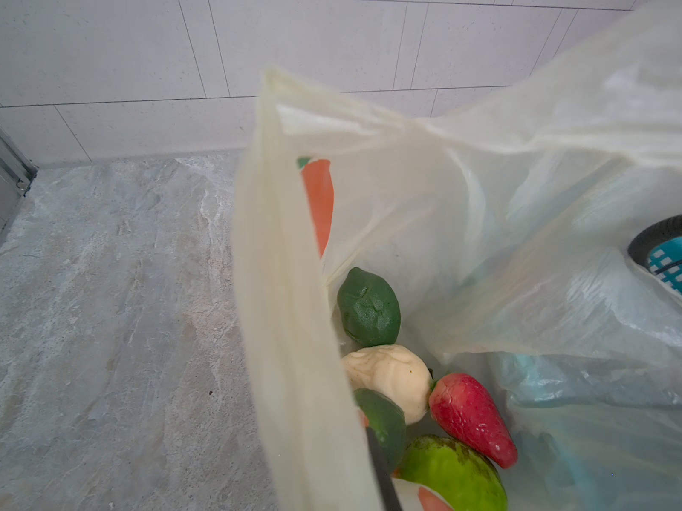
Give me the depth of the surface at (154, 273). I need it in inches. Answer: 13.9in
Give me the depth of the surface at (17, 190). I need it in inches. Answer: 16.6in
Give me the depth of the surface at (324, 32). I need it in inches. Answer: 18.2in
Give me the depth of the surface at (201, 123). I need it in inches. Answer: 20.0in
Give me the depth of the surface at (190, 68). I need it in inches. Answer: 17.9in
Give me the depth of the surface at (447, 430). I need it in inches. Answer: 7.5in
